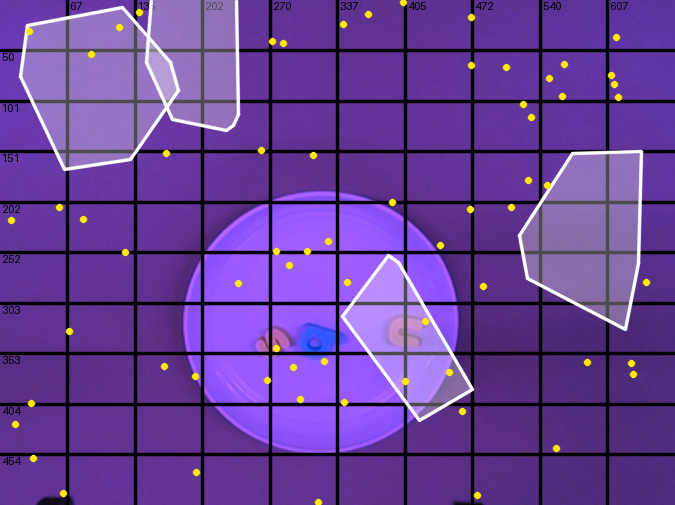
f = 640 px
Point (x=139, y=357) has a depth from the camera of forty-eight centimetres.
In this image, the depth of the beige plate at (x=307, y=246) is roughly forty-seven centimetres.
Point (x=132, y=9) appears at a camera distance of forty-four centimetres.
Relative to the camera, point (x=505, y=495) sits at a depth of fifty-two centimetres.
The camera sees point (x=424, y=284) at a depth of forty-seven centimetres.
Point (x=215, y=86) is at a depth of forty-five centimetres.
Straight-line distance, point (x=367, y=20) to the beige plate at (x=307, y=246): sixteen centimetres.
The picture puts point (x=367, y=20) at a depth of forty-five centimetres.
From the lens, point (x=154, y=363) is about forty-nine centimetres away.
